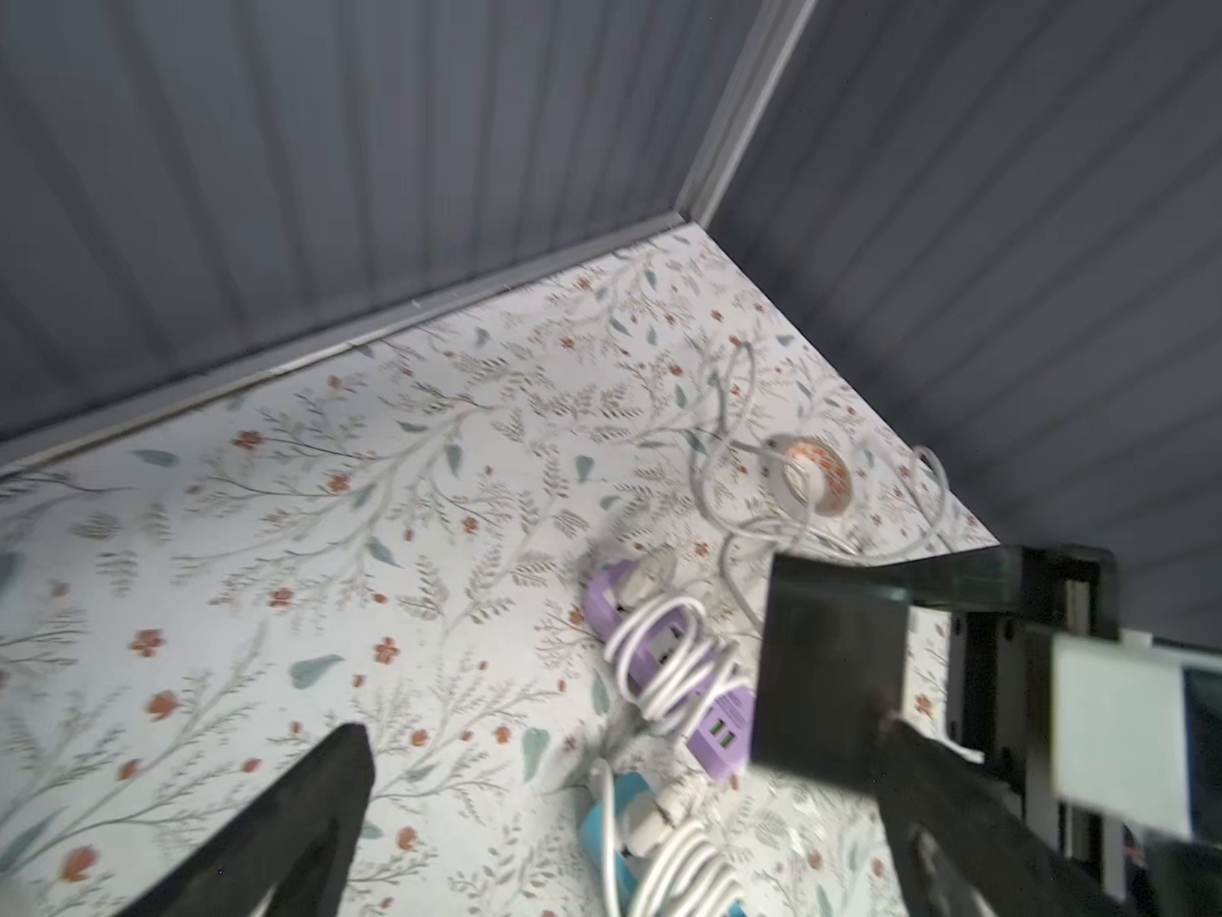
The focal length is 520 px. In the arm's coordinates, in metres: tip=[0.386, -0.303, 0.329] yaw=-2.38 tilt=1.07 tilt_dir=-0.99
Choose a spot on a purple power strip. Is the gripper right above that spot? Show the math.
Purple power strip: at (720, 740)
Spot straight below the gripper: (478, 792)
Gap right in the picture ≈ 0.149 m
Gap up in the picture ≈ 0.027 m
Picture right, in the arm's axes = (cos(yaw), sin(yaw)) = (cos(-2.38), sin(-2.38)) = (-0.724, -0.690)
Picture up, in the arm's axes = (-sin(yaw), cos(yaw)) = (0.690, -0.724)
Move = gap right × picture right + gap up × picture up = 0.149 × (-0.724, -0.690) + 0.027 × (0.690, -0.724) = (-0.089, -0.122) m
Goal = tip + move = (0.386, -0.303) + (-0.089, -0.122) = (0.297, -0.425) m
Distance to move = √((-0.089)² + (-0.122)²) = 0.151 m
Lined up (within 0.02 m)? 0.151 ≥ 0.02, so no
